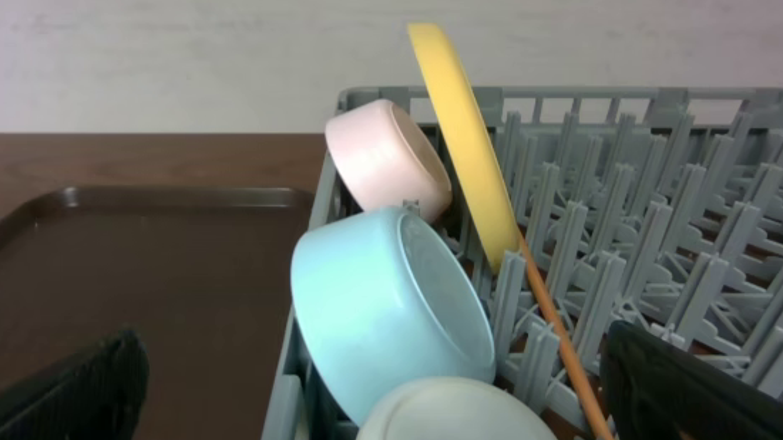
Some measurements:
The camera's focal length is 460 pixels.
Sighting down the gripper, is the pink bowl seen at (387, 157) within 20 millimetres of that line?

No.

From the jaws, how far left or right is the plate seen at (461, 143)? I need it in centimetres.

Right: 5.0 centimetres.

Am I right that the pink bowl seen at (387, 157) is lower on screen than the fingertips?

No.

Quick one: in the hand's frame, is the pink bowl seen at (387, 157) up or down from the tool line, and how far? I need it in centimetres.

Down: 3.6 centimetres.

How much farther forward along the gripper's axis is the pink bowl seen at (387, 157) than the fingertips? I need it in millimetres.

229 millimetres.

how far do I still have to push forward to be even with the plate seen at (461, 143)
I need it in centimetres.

16.0 centimetres.

